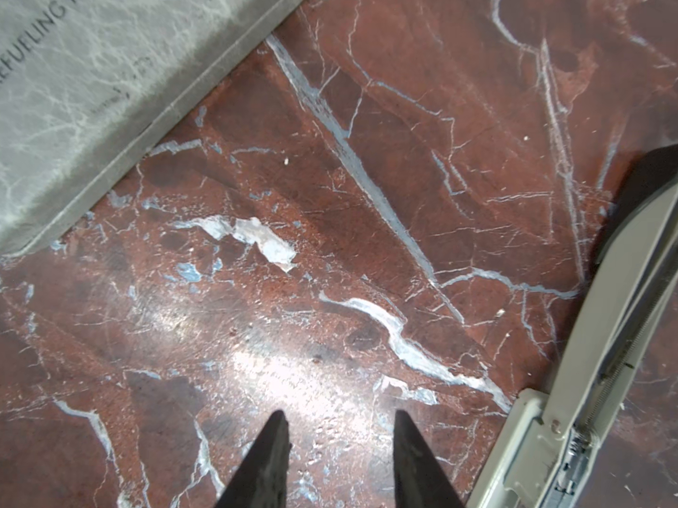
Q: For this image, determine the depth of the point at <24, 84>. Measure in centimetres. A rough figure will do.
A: 10
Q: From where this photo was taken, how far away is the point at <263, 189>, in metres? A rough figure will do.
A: 0.15
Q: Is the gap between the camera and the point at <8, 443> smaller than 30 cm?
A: yep
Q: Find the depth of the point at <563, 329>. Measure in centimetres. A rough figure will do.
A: 18
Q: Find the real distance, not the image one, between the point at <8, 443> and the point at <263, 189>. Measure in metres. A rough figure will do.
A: 0.16
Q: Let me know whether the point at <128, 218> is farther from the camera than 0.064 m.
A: yep
